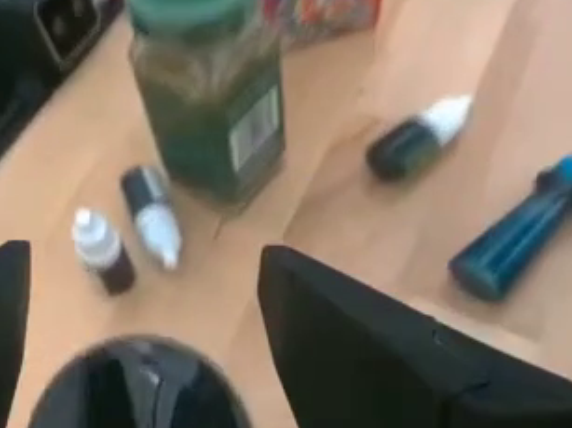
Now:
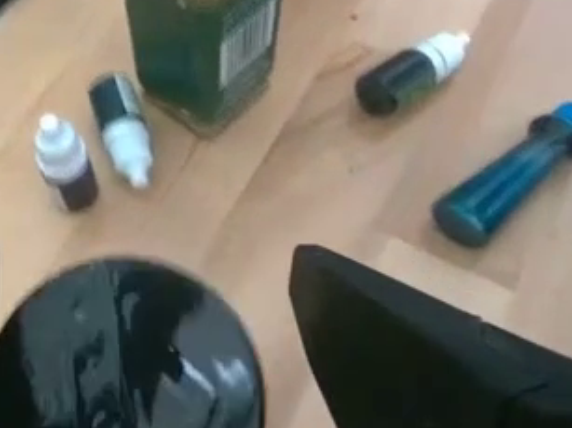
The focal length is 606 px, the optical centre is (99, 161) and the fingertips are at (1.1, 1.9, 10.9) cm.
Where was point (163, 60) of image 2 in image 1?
[182, 151]
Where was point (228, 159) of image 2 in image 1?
[252, 234]
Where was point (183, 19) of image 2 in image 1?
[192, 117]
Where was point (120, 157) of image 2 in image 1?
[151, 240]
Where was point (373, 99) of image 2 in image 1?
[382, 168]
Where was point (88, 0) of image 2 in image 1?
[115, 97]
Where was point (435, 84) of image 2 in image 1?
[440, 149]
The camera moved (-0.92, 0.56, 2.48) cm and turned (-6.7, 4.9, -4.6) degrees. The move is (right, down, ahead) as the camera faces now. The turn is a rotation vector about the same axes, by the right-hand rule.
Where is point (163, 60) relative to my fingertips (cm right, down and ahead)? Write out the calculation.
In image 1: (182, 151)
Lens distortion: small
Without the rotation = (182, 151) rotated by (6.7, -4.9, 4.6) degrees = (134, 85)
Parallax in x = 134 - 163 = -29 px
Pixels from centre = 134 - 99 = 35 px
Depth = (focal length * move right - pixels from centre * move ahead) / parallax = (606 * (-0.92) - 35 * 2.48) / (-29) = (-557.52 - 86.8) / (-29) = -644.32 / (-29) = 22.2 cm
Right of the camera = (x - centre x) * depth / focal length = (163 - 99) * 22.2 / 606 = 2.3 cm
Down from the camera = (y - centre y) * depth / focal length = (60 - 161) * 22.2 / 606 = -3.7 cm
From the fingertips = (right, down, depth) - fingertips = (2.3, -3.7, 22.2) - (1.1, 1.9, 10.9) = (1.2, -5.6, 11.3) cm
Between the fingers? no
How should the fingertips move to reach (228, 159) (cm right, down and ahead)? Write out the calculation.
In image 1: (252, 234)
Lens distortion: small
Without the rotation = (252, 234) rotated by (6.7, -4.9, 4.6) degrees = (194, 172)
Parallax in x = 194 - 228 = -34 px
Pixels from centre = 194 - 99 = 95 px
Depth = (focal length * move right - pixels from centre * move ahead) / parallax = (606 * (-0.92) - 95 * 2.48) / (-34) = (-557.52 - 235.6) / (-34) = -793.12 / (-34) = 23.3 cm
Right of the camera = (x - centre x) * depth / focal length = (228 - 99) * 23.3 / 606 = 5.0 cm
Down from the camera = (y - centre y) * depth / focal length = (159 - 161) * 23.3 / 606 = -0.1 cm
From the fingertips = (right, down, depth) - fingertips = (5.0, -0.1, 23.3) - (1.1, 1.9, 10.9) = (3.9, -2.0, 12.4) cm
Between the fingers? no
